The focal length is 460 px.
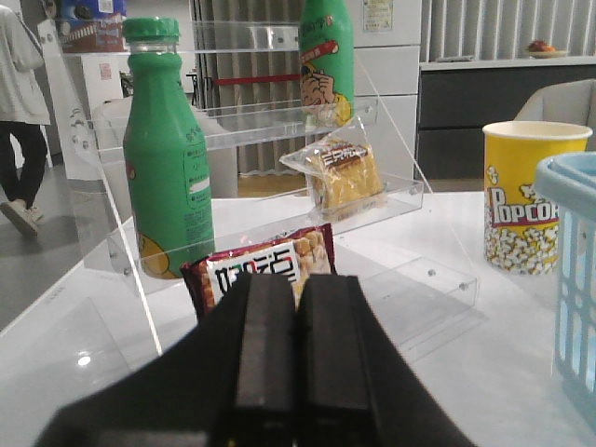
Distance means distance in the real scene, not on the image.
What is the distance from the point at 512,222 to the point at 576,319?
0.744 feet

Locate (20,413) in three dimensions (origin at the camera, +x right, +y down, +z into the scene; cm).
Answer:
(-23.0, 17.4, 37.8)

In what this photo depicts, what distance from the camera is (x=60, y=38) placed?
1.420 feet

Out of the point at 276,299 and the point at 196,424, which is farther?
the point at 276,299

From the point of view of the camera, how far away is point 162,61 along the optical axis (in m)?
0.344

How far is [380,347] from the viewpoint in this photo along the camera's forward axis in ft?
0.286

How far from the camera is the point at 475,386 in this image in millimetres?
390

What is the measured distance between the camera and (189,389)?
0.228 feet

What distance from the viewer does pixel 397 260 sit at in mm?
635

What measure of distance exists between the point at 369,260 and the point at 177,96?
1.231 feet

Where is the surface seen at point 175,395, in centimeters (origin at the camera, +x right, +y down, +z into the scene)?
(-1.8, 2.8, 6.8)

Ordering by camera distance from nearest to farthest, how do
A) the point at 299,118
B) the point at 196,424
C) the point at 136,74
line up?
the point at 196,424, the point at 136,74, the point at 299,118

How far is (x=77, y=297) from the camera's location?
0.564 m

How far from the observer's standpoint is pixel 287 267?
1.262 ft

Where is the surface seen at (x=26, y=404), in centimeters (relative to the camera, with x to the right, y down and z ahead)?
(-23.0, 17.1, 38.8)

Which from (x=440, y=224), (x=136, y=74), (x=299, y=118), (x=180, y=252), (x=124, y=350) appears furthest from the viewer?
(x=440, y=224)

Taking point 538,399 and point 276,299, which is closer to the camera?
point 276,299

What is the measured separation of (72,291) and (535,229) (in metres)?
0.574

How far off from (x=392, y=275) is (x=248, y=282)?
20.04 inches

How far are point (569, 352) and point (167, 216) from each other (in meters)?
0.339

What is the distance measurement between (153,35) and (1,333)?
0.370 metres

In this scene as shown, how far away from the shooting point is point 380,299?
0.533 metres

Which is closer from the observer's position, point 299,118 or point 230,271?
point 230,271
